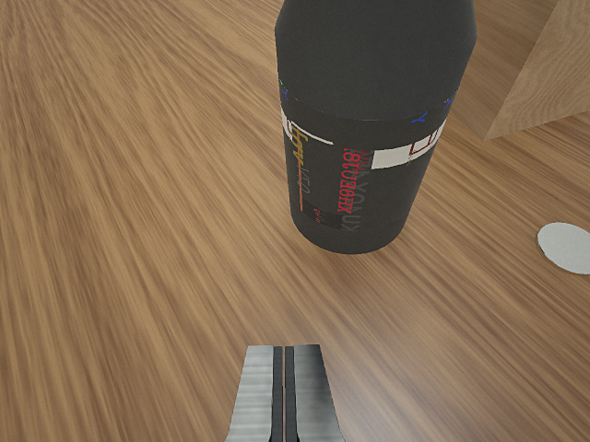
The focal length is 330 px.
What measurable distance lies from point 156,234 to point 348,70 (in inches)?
3.74

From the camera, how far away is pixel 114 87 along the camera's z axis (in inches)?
7.34

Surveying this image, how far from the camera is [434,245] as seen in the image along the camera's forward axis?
0.12 m

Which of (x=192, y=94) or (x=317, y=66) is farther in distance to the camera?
(x=192, y=94)

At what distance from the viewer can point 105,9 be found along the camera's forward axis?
251 mm

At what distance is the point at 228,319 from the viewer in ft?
0.34

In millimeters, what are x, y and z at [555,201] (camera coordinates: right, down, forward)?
(100, -8, 126)

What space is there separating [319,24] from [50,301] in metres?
0.12

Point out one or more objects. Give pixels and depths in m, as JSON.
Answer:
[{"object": "coin", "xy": [565, 248], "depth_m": 0.112}, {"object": "bottle", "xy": [365, 110], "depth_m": 0.068}, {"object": "block", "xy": [525, 65], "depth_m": 0.120}]

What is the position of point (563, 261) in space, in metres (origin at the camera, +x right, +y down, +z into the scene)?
(0.089, 0.014, 0.109)

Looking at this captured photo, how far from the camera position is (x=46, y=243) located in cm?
12.5

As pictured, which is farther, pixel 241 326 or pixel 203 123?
pixel 203 123

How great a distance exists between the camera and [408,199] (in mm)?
100

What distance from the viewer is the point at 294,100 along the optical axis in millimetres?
77

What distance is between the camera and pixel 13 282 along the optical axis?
0.380 ft

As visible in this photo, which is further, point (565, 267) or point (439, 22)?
point (565, 267)

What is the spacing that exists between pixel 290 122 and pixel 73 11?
27.4cm

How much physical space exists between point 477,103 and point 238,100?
0.12 metres
